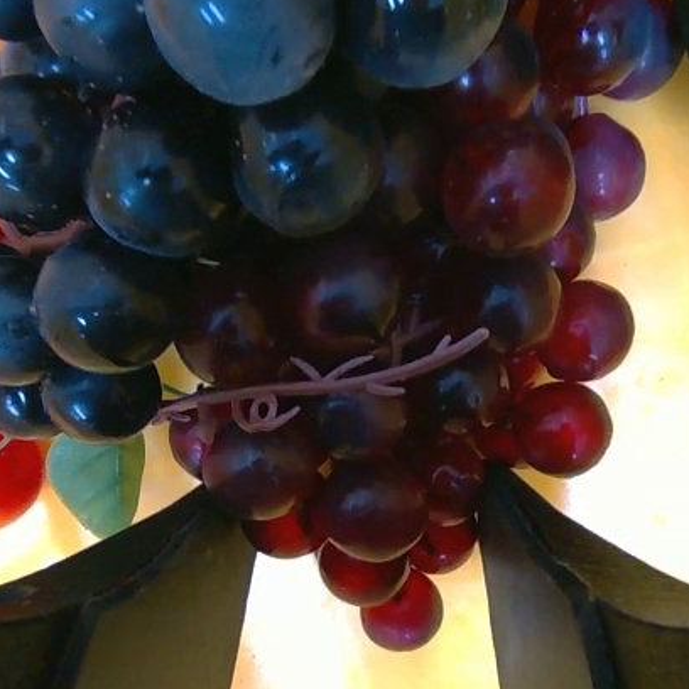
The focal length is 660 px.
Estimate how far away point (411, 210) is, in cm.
9.4
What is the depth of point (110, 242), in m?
0.084
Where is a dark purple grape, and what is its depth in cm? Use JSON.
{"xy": [245, 46], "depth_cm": 6.2}
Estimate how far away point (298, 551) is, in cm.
12.4
